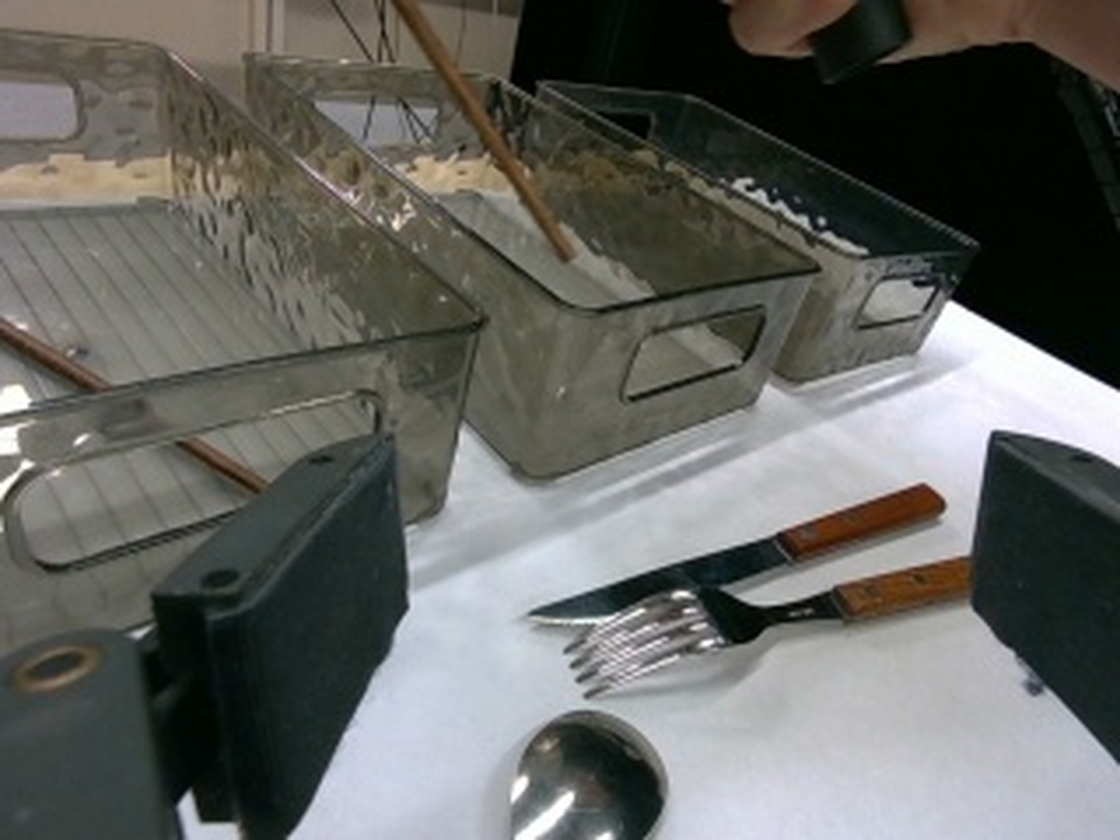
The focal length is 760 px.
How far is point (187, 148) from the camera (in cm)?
34.7
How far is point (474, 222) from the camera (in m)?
0.471
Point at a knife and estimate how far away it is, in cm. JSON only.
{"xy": [785, 551], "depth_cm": 28.7}
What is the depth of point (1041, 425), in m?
0.460
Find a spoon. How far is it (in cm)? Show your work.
Pixel: (589, 775)
Opposite edges: (519, 775), (663, 775)
Size in the image = 663 - 519 = 144 px
Actual size ≈ 3.8 cm
Distance from the camera = focal length * actual size / size in the image = 760 * 3.8 / 144 = 20.1 cm
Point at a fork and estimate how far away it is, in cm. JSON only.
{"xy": [687, 621], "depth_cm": 23.2}
